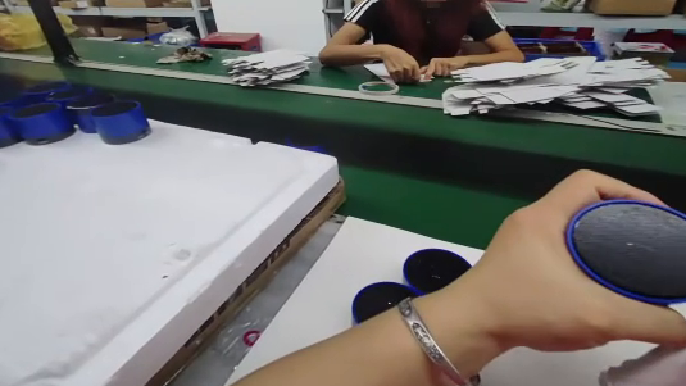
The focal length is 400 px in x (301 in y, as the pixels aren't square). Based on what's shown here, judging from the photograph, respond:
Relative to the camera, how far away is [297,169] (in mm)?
418

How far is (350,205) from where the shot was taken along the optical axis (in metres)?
0.725

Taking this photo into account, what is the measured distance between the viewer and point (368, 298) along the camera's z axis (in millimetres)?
349

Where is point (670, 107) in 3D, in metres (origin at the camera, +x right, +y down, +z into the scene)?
(0.608, -0.213, 0.756)

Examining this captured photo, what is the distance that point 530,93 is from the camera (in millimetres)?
724

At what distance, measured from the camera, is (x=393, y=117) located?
30.31 inches

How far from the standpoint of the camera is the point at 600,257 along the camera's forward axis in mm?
209

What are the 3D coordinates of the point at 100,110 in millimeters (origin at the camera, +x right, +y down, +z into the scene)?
(-285, -125, 443)

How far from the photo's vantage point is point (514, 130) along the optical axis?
27.72 inches

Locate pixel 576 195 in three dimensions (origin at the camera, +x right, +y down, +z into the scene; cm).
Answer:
(12.0, 0.0, 22.3)

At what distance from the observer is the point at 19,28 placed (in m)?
1.273

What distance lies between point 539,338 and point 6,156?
570 mm

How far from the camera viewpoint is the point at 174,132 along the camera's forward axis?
49.4 cm
